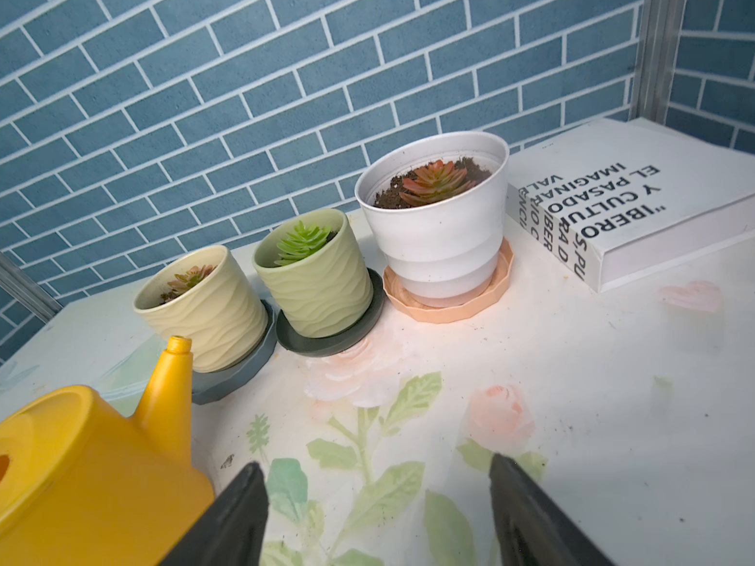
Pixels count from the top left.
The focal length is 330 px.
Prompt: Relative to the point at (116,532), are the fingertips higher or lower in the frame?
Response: higher

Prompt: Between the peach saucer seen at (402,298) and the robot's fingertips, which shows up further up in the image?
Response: the peach saucer seen at (402,298)

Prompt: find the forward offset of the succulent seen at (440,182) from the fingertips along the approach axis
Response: roughly 0.234 metres

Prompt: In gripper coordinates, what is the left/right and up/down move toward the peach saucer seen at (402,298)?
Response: right 0.033 metres; down 0.082 metres

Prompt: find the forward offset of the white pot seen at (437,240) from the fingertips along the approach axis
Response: roughly 0.185 metres

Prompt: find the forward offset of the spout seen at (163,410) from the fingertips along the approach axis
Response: roughly 0.106 metres

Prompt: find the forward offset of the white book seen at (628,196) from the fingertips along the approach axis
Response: roughly 0.246 metres

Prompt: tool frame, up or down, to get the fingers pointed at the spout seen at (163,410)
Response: down

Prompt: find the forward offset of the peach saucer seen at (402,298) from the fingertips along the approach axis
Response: roughly 0.251 metres

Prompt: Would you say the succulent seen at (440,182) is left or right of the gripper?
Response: right

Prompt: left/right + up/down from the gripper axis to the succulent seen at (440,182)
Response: right 0.060 metres; up 0.036 metres

